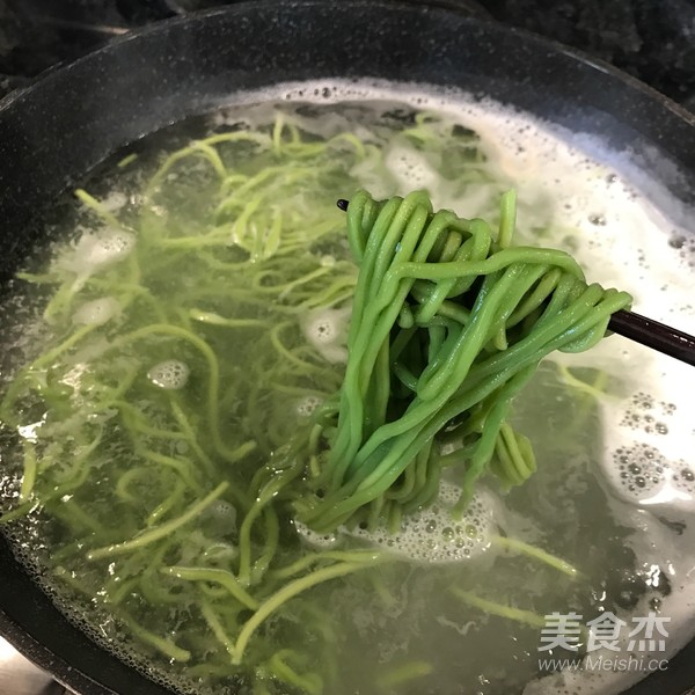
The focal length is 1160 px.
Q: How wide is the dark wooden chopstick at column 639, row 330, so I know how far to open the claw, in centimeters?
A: 0.8cm
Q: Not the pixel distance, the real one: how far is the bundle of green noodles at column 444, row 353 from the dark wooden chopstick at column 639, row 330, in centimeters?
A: 6.5cm
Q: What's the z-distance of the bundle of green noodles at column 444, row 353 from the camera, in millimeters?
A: 397mm
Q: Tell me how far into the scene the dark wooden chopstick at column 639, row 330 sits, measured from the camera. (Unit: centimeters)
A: 37.4cm
